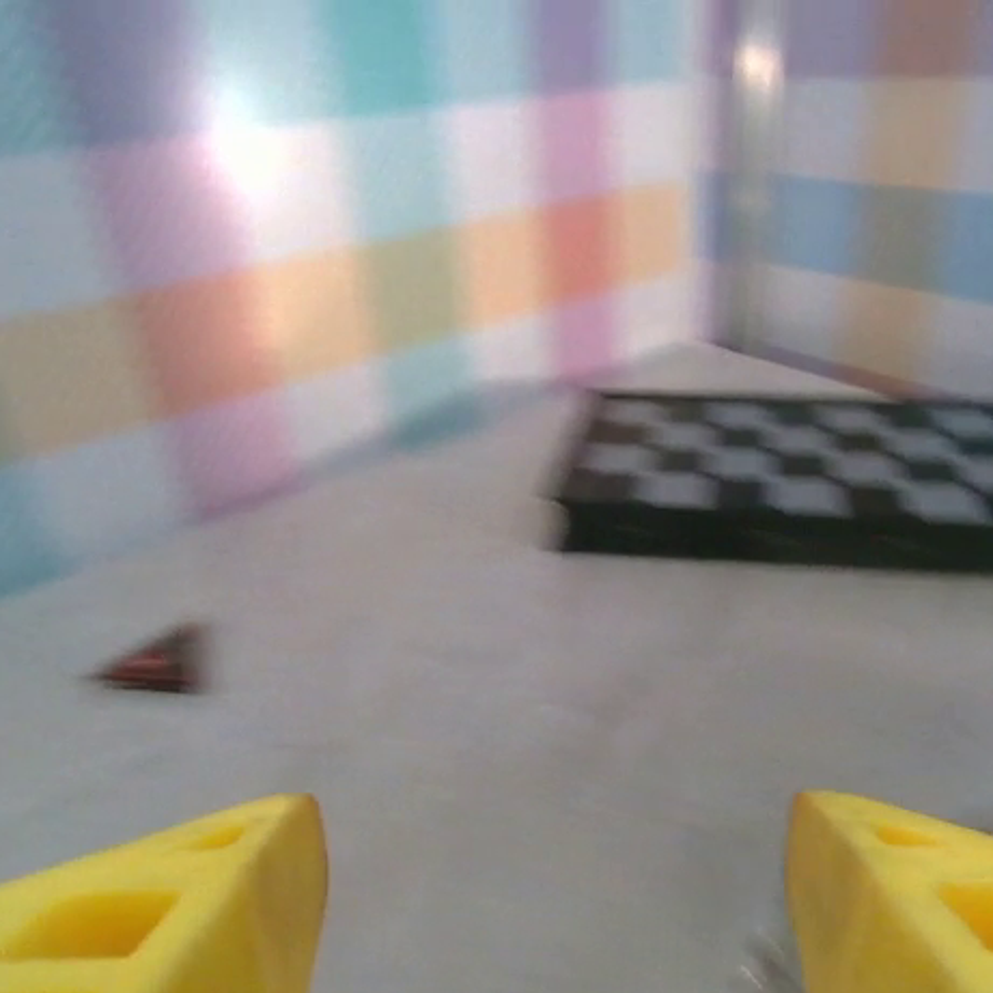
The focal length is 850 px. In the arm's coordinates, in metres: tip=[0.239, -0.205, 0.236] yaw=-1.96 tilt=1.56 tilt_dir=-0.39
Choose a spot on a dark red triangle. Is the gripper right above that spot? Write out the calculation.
Dark red triangle: at (164, 666)
Going straight down, the gripper lands: below the picture
Gap right in the picture ≈ -0.221 m
Gap up in the picture ≈ 0.314 m
Picture right, in the arm's axes = (cos(yaw), sin(yaw)) = (cos(-1.96), sin(-1.96)) = (-0.379, -0.925)
Picture up, in the arm's axes = (-sin(yaw), cos(yaw)) = (0.925, -0.379)
Move = gap right × picture right + gap up × picture up = -0.221 × (-0.379, -0.925) + 0.314 × (0.925, -0.379) = (0.374, 0.085) m
Target = tip + move = (0.239, -0.205) + (0.374, 0.085) = (0.613, -0.120) m
Length of the move = √(0.374² + 0.085²) = 0.384 m
Lined up (within 0.02 m)? 0.384 ≥ 0.02, so no
